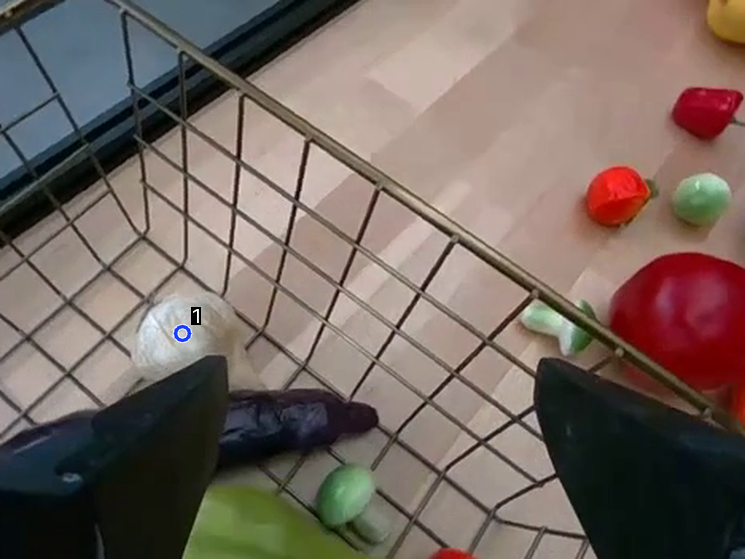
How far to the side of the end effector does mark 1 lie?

left by 7.7 cm

